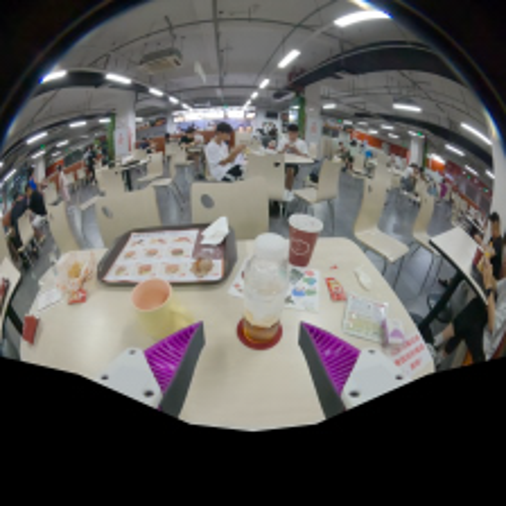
The true width of the bottle is 6.0 centimeters.
Relative to the camera, the bottle sits at a depth of 25.8 centimeters.
Measured point to point, the bottle at (265,276) and the tray at (227,251) are 30.2 centimeters apart.
The tray at (227,251) appears at a camera distance of 54.5 centimeters.
